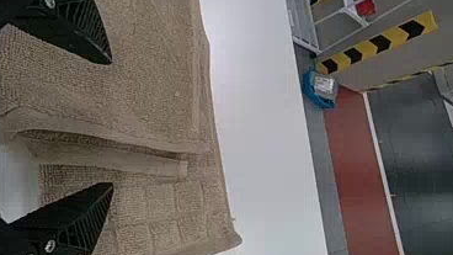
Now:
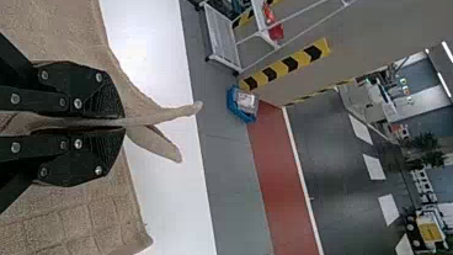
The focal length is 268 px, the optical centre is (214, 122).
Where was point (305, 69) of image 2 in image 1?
[400, 49]
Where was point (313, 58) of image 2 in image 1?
[411, 35]
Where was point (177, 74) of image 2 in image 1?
[286, 65]
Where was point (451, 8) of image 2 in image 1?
out of view
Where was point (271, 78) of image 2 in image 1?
[355, 60]
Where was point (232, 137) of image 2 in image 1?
[307, 124]
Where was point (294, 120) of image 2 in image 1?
[377, 107]
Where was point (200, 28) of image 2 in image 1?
hidden
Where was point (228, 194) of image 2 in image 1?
hidden
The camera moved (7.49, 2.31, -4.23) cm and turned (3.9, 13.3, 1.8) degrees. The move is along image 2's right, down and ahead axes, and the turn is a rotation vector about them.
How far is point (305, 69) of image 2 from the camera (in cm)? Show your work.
In image 1: (400, 49)
Lens distortion: small
Without the rotation = (400, 49) rotated by (-3.9, -13.3, -1.8) degrees = (316, 71)
Shift in x = 316 - 305 = 11 px
Pixels from centre = 316 - 214 = 102 px
Depth = (focal length * move right - pixels from centre * move ahead) / shift = (268 * 7.49 - 102 * (-4.23)) / 11 = (2007.32 - (-431.46)) / 11 = 2438.78 / 11 = 221.7 cm
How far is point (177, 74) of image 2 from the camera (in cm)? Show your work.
In image 1: (286, 65)
Lens distortion: small
Without the rotation = (286, 65) rotated by (-3.9, -13.3, -1.8) degrees = (220, 84)
Shift in x = 220 - 177 = 43 px
Pixels from centre = 220 - 214 = 6 px
Depth = (focal length * move right - pixels from centre * move ahead) / shift = (268 * 7.49 - 6 * (-4.23)) / 43 = (2007.32 - (-25.38)) / 43 = 2032.7 / 43 = 47.3 cm
